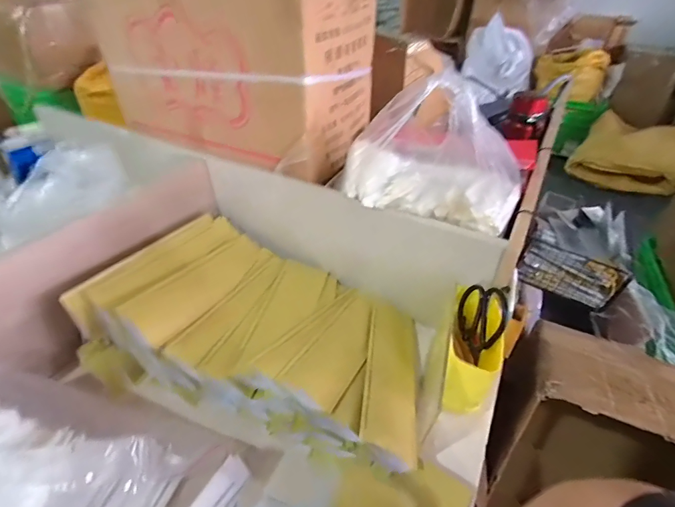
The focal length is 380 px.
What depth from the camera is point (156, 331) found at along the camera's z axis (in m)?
0.507

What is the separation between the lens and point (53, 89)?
4.556 feet

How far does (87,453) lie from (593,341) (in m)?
0.864

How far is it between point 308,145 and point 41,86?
1.339 m

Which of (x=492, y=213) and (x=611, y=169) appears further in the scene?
(x=611, y=169)

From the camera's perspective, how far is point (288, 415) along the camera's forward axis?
1.524 ft

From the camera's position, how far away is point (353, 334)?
0.564 m

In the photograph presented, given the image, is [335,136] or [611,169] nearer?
[335,136]

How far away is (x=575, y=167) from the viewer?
2025mm

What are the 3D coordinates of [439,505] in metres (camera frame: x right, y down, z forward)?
(0.110, 0.271, 0.410)

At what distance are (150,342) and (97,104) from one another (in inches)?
45.37

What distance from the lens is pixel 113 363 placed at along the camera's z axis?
54.8 cm

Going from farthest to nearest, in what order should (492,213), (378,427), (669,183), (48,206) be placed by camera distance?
(669,183)
(48,206)
(492,213)
(378,427)

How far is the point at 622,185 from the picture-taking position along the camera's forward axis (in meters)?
2.135

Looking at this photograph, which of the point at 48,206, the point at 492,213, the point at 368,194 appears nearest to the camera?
the point at 492,213

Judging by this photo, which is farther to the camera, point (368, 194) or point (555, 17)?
point (555, 17)

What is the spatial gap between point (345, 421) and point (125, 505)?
0.249m

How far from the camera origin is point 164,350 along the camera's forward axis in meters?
0.499

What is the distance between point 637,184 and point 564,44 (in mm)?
898

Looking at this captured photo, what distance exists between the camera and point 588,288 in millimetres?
587

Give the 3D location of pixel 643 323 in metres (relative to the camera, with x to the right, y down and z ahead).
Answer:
(0.714, 0.163, 0.886)

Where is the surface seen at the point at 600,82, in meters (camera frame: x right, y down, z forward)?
(1.367, -0.887, 1.977)

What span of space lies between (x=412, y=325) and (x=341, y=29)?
477mm
